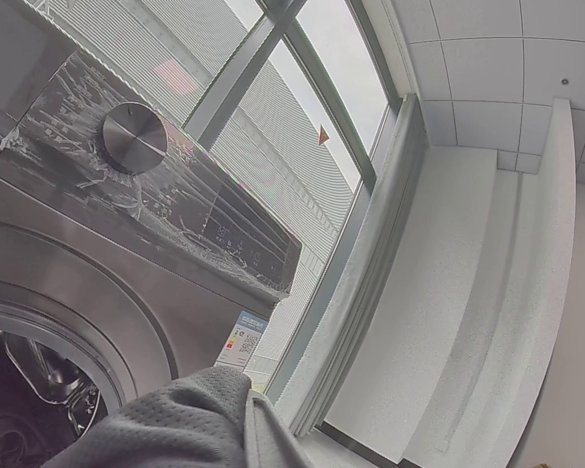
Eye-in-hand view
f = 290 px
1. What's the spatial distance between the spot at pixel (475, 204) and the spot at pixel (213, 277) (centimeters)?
278
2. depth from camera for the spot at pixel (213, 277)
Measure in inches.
12
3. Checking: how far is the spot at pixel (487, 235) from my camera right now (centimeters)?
239
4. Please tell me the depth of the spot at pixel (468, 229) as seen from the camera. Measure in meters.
2.41
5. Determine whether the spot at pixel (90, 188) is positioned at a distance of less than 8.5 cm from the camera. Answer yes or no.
no
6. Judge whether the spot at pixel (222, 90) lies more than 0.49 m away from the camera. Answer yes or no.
yes
